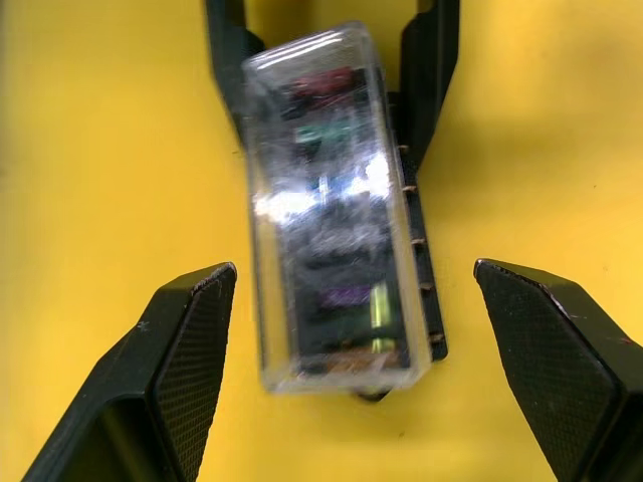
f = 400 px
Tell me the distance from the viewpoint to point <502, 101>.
134mm
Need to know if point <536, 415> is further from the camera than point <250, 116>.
no
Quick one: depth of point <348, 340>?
103mm
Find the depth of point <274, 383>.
102mm
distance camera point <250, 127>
117mm
